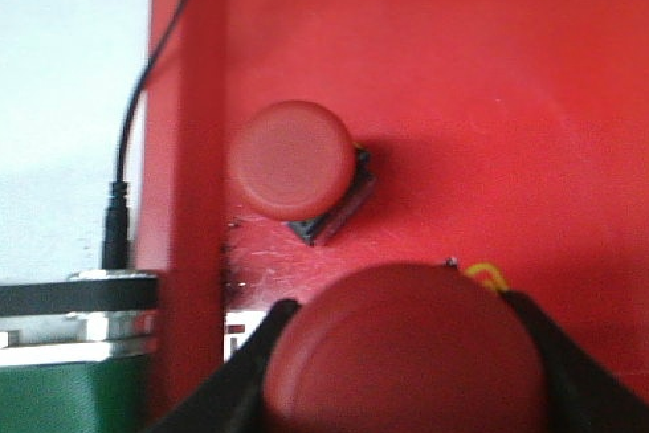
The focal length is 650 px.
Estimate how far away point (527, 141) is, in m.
0.277
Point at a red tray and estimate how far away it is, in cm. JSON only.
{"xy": [575, 74], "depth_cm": 28.2}
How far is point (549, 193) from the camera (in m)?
0.272
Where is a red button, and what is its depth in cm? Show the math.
Location: (292, 158)
Edge pixels: (251, 203), (337, 117)
Size in the image = √((337 − 251)² + (203 − 117)²) = 122 px
Real size ≈ 3.7 cm
Depth = focal length × real size ÷ size in the image = 650 × 3.7 ÷ 122 = 19.7 cm
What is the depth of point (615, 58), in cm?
28.4
